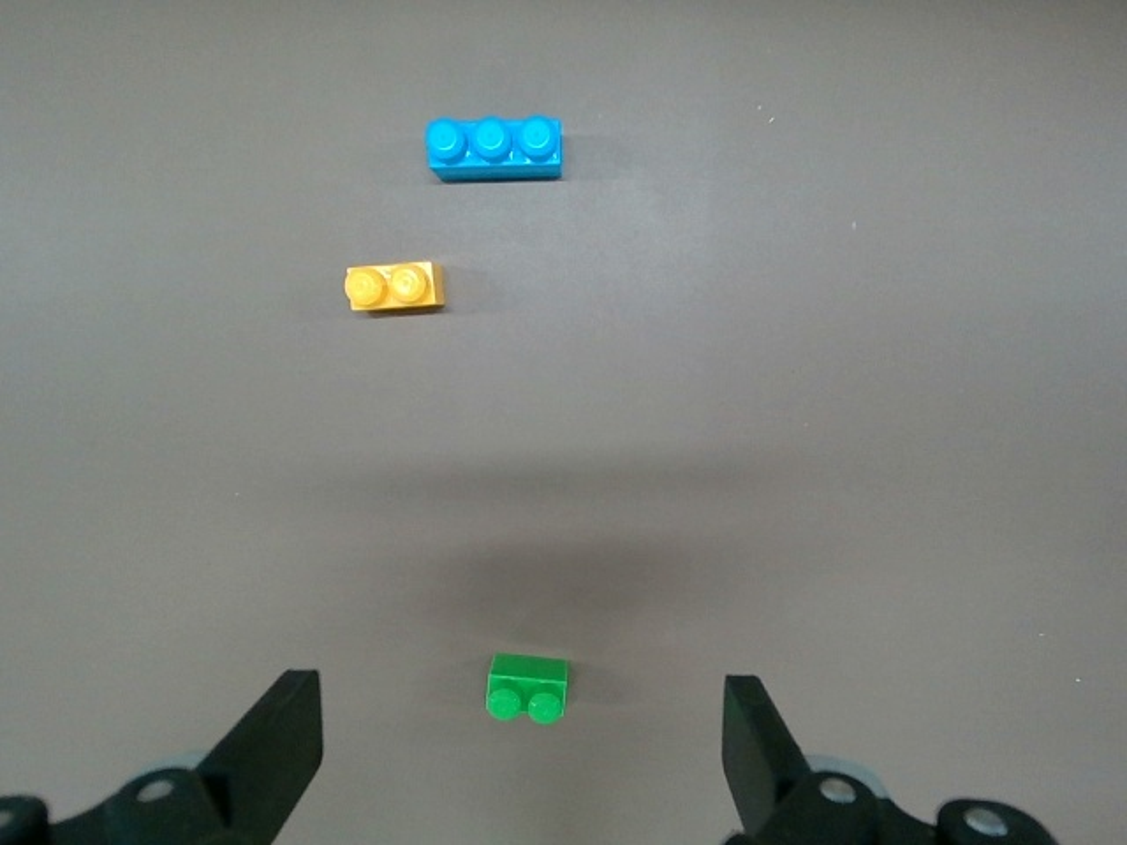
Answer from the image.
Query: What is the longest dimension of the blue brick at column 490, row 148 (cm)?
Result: 9 cm.
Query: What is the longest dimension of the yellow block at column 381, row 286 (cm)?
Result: 7 cm.
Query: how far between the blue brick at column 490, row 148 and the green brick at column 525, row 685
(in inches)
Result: 16 in.
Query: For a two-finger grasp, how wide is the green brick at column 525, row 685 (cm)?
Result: 6 cm.
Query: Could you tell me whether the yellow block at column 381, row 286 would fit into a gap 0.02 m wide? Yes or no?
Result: No.
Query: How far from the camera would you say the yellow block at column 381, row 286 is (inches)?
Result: 20 in.
